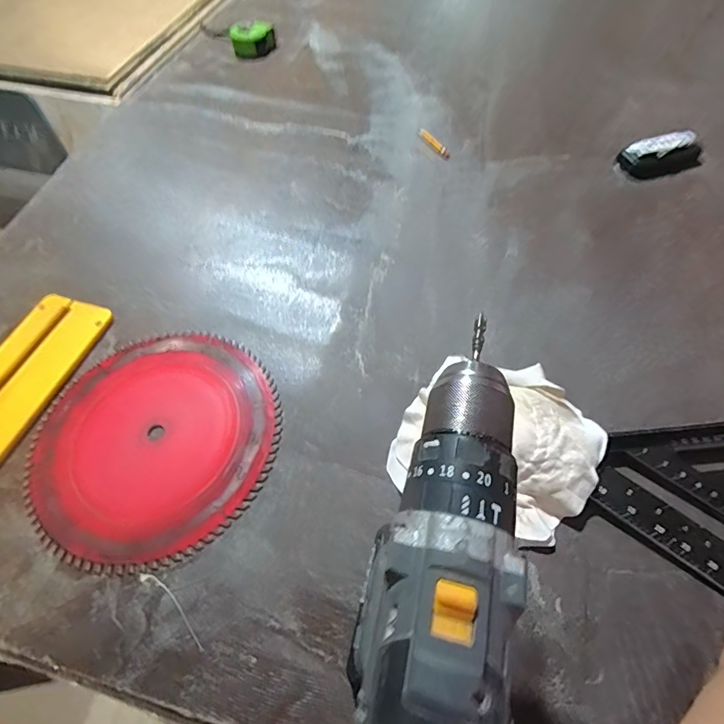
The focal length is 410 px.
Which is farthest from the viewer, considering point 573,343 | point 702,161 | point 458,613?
point 702,161

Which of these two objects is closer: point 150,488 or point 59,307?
point 150,488

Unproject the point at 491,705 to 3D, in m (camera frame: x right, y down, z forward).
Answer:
(0.041, 0.109, 0.130)

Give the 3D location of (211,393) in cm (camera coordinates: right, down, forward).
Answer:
(-15.7, 3.3, 43.0)

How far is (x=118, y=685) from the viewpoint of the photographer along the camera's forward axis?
30.3 cm

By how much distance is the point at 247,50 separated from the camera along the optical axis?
2.582ft

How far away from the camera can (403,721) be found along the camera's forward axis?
12.8 cm

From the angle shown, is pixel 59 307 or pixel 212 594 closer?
pixel 212 594

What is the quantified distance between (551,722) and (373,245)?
0.485 meters

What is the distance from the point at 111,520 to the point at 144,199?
0.440 m

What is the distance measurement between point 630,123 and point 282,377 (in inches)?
25.82

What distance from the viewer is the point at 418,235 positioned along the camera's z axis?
537 mm

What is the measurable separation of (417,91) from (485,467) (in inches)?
29.02

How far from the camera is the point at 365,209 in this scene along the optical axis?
0.567m

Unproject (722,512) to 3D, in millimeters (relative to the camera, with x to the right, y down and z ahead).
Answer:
(297, 124, 340)

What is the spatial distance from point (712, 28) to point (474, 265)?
78.2 centimetres

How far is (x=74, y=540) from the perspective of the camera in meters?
0.353

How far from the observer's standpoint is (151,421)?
16.35 inches

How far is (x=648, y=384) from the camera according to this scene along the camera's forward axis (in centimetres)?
41.7

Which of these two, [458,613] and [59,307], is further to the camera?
[59,307]

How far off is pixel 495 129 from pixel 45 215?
67.4cm

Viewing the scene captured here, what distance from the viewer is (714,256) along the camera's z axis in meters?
0.497

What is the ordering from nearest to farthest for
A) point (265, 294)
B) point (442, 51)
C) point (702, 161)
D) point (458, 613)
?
1. point (458, 613)
2. point (265, 294)
3. point (702, 161)
4. point (442, 51)
